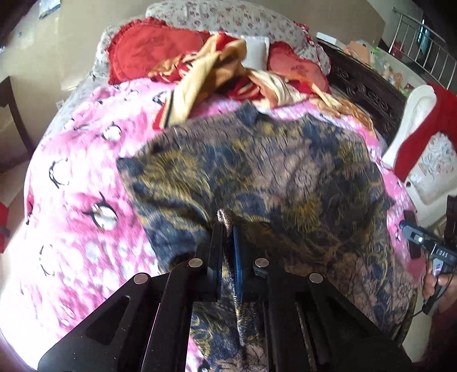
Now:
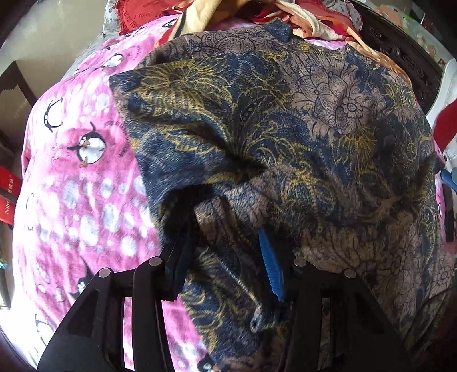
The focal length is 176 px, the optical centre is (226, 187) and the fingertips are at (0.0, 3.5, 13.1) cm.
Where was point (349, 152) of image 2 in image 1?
[296, 219]
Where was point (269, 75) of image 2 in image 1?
[236, 164]
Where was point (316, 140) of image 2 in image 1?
[270, 212]
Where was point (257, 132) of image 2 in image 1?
[227, 212]
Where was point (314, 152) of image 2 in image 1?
[268, 222]
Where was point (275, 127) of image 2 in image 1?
[240, 206]
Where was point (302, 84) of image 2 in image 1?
[262, 166]
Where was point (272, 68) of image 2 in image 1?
[239, 157]
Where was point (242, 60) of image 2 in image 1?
[217, 153]
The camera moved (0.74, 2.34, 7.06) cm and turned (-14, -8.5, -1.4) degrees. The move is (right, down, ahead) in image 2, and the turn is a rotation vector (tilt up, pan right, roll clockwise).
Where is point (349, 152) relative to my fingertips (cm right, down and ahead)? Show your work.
In image 1: (296, 219)
Lens distortion: too large to triangulate
Depth by eye ≈ 13.6 cm
Right of the camera ≈ 11.8 cm
Down from the camera ≈ -3.3 cm
Offset = (right, down, depth) - fingertips = (11.8, -3.3, 13.6) - (0.0, 3.5, 13.1) = (11.8, -6.8, 0.5) cm
Between the fingers? no
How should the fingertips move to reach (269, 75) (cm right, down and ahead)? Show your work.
In image 1: (236, 164)
Lens distortion: too large to triangulate
Depth by eye ≈ 13.9 cm
Right of the camera ≈ 4.1 cm
Down from the camera ≈ -10.6 cm
Offset = (right, down, depth) - fingertips = (4.1, -10.6, 13.9) - (0.0, 3.5, 13.1) = (4.1, -14.1, 0.8) cm
Between the fingers? no
